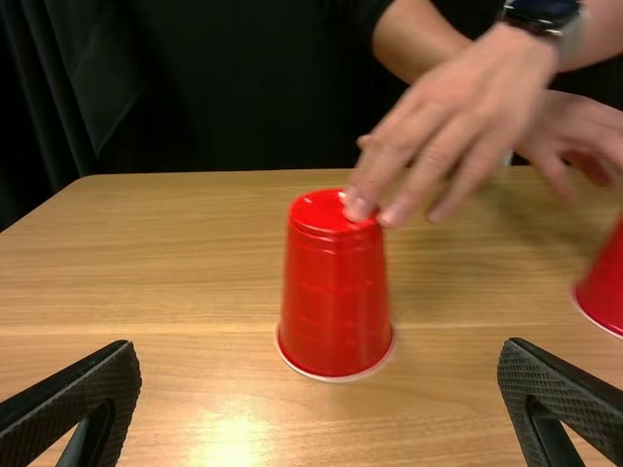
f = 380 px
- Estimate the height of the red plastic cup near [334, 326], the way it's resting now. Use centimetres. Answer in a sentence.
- The red plastic cup near [334, 326] stands 11.3 cm high.
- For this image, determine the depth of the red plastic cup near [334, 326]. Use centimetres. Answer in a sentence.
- The camera's distance to the red plastic cup near [334, 326] comes out to 25.2 cm.
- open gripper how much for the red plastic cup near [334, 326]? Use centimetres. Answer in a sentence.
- The red plastic cup near [334, 326] has a width of 7.1 cm.
